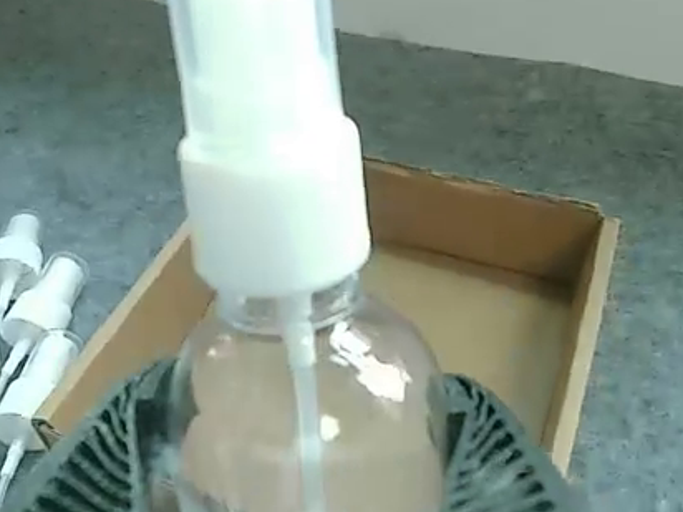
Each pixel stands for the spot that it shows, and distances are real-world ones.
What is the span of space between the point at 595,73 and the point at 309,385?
1.205ft

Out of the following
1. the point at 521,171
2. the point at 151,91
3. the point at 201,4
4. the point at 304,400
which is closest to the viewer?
the point at 201,4

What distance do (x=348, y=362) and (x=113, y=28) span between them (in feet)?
1.426

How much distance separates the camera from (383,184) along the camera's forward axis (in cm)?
30.7

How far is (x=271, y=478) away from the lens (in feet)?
0.319

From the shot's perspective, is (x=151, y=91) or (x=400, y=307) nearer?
(x=400, y=307)

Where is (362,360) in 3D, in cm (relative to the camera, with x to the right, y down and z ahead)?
(0.3, 1.3, 9.6)

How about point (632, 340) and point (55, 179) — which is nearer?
point (632, 340)

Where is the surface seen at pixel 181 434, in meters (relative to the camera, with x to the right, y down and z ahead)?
(-0.022, 0.024, 0.102)

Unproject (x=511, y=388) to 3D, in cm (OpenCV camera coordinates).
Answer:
(6.1, 4.8, 27.0)

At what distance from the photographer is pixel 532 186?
35.1 centimetres

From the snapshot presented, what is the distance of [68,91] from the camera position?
1.393 feet

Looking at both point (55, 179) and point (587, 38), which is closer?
point (55, 179)

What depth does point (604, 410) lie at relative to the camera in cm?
26.5

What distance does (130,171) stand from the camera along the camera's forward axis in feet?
1.216

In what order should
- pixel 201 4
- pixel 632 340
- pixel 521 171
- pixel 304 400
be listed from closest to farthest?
pixel 201 4
pixel 304 400
pixel 632 340
pixel 521 171

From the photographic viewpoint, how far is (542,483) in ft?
0.303

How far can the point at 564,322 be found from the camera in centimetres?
28.9

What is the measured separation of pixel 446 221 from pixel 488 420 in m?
0.207

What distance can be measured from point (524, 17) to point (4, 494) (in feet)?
1.112

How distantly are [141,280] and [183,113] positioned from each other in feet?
0.553

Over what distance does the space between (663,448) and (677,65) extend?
227 mm

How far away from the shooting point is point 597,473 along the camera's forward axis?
24.8 cm
